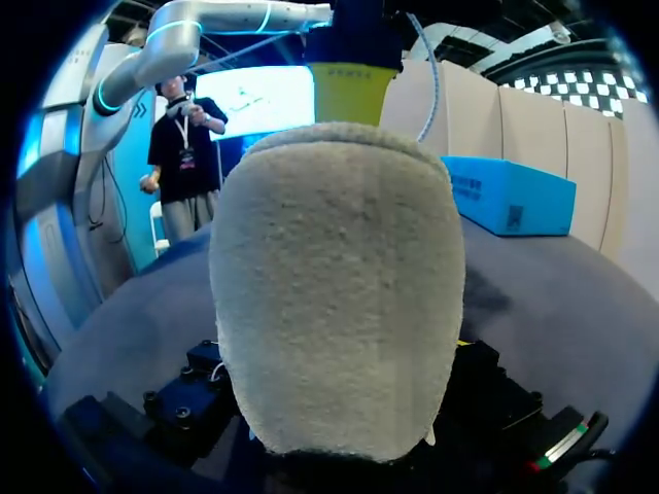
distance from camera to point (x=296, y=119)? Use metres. Around 1.55m.
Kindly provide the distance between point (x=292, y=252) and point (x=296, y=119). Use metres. Around 1.92m.
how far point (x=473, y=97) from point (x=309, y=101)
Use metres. Around 1.48m.
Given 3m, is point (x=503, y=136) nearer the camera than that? Yes.
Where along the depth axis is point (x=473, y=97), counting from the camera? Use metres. Around 1.32m.
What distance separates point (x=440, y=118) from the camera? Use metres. Around 1.42m.
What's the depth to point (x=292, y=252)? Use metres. Around 0.04m.
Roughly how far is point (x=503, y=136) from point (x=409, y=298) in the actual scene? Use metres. Around 2.50m.
